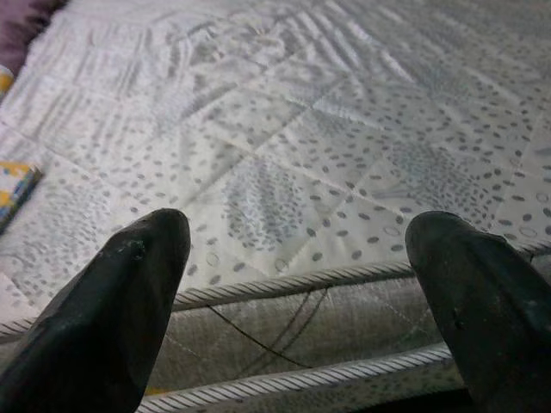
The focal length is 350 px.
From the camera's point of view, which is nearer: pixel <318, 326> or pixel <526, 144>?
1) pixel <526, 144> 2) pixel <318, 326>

2) pixel <318, 326>

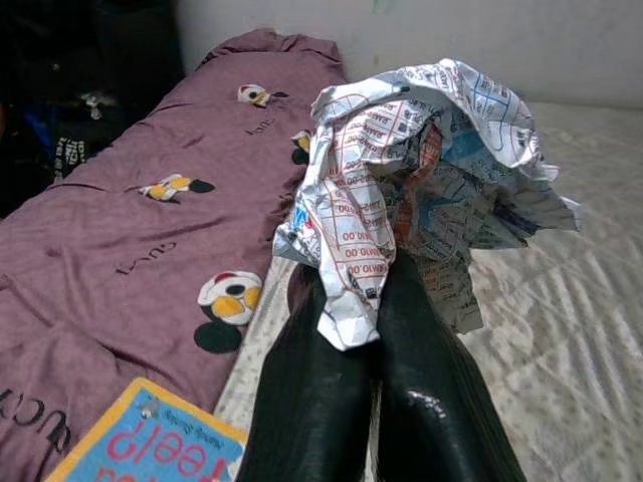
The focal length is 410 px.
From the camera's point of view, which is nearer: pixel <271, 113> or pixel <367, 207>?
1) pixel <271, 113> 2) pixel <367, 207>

2) pixel <367, 207>

